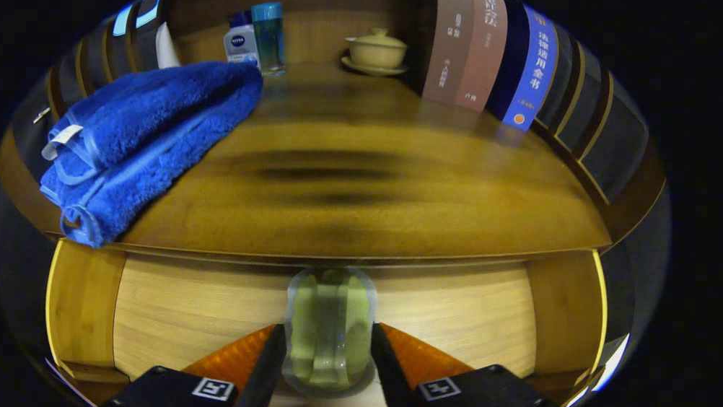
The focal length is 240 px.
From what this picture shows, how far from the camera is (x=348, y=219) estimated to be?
0.338ft

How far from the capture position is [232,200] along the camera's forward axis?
0.339ft

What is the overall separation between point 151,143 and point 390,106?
0.181 meters

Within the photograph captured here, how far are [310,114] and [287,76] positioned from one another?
0.441 feet

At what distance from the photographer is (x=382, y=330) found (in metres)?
0.114

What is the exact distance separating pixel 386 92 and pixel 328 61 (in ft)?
0.522

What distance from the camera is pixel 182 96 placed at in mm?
95

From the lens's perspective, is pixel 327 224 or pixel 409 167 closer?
pixel 327 224

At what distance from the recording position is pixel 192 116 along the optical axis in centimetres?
11.4

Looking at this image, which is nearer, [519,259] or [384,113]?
[519,259]

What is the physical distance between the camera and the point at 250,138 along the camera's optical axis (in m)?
0.139

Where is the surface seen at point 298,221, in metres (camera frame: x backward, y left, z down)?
(-0.099, 0.027, 0.009)

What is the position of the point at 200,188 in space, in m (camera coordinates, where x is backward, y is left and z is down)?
(-0.106, 0.085, -0.012)

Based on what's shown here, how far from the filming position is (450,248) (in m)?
0.099

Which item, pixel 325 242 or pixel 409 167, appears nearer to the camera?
pixel 325 242

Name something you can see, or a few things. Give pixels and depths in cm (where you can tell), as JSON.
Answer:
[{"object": "open drawer", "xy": [181, 309]}, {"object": "little bottle", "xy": [330, 328]}, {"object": "saucer", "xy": [377, 70], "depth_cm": 24.0}, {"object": "folded blue towel", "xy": [146, 140], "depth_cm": 8.6}]

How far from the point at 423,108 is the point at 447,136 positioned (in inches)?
2.04

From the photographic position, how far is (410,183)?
0.124m
